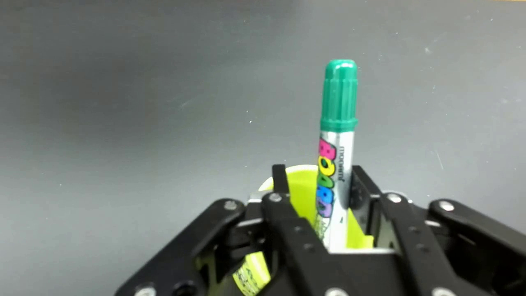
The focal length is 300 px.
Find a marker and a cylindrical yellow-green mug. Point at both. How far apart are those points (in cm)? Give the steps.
Marker: pixel (338, 121), depth ~ 14.8 cm
Cylindrical yellow-green mug: pixel (252, 267), depth ~ 16.6 cm
Difference in the image plane ~ 9.0 cm
Depth difference = 16.6 - 14.8 = 1.8 cm
Distance = sqrt(difference in the image plane**2 + depth difference**2) = sqrt(9.0**2 + 1.8**2) = 9.2 cm
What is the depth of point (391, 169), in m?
0.32
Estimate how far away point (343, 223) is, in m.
0.16
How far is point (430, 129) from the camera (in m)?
0.36
